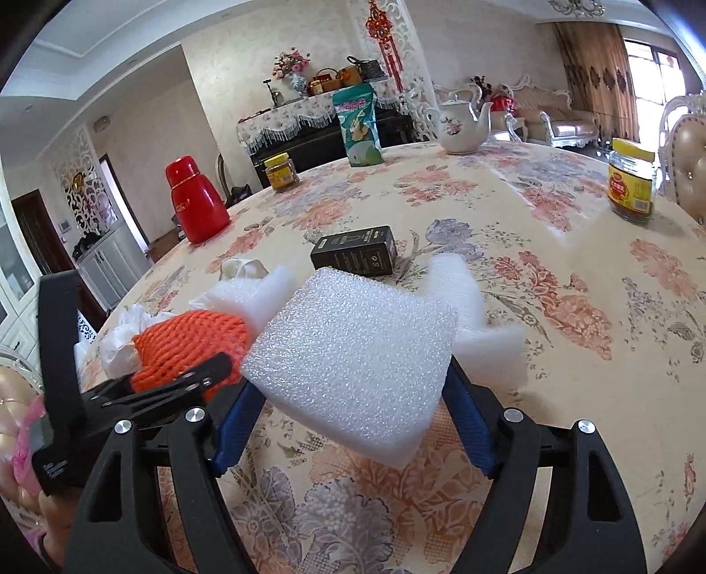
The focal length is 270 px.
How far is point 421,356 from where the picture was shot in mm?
90

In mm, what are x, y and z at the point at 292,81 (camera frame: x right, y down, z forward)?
(-598, -2004, 1967)

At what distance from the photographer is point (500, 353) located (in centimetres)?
14.6

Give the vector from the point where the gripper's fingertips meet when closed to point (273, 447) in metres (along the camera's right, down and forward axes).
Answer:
(-0.058, 0.071, 0.031)

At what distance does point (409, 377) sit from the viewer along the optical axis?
0.282 feet

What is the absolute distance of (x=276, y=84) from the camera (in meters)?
2.004

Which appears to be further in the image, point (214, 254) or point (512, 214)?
point (214, 254)

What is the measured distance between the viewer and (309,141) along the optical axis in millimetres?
2088

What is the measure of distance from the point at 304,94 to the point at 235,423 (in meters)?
2.777

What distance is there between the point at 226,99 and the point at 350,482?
2.978 metres

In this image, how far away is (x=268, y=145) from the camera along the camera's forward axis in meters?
2.061

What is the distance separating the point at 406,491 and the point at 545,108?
4.595 metres

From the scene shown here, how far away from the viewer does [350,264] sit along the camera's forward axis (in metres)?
0.282

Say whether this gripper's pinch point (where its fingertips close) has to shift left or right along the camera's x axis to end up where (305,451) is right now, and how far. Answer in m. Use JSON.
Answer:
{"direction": "left", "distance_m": 0.034}

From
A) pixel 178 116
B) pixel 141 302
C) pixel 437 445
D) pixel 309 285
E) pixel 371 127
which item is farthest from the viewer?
pixel 178 116

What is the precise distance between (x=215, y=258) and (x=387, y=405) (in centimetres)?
51.5

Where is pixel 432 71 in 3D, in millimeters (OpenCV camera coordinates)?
(937, -2679, 2402)

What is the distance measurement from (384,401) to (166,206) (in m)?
4.461

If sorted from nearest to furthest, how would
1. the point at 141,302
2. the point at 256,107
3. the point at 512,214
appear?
1. the point at 512,214
2. the point at 141,302
3. the point at 256,107

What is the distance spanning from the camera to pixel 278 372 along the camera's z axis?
8.8 centimetres

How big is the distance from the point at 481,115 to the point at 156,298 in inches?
33.33

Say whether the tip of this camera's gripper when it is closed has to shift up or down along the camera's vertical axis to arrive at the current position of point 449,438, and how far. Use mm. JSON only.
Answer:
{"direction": "down", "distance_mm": 49}

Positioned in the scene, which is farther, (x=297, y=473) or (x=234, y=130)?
(x=234, y=130)

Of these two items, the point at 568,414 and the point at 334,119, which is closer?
the point at 568,414

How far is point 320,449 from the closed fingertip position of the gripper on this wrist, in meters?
0.073

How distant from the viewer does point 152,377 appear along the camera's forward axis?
0.534 ft

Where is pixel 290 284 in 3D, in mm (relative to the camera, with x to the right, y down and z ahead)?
(-64, -7, 264)
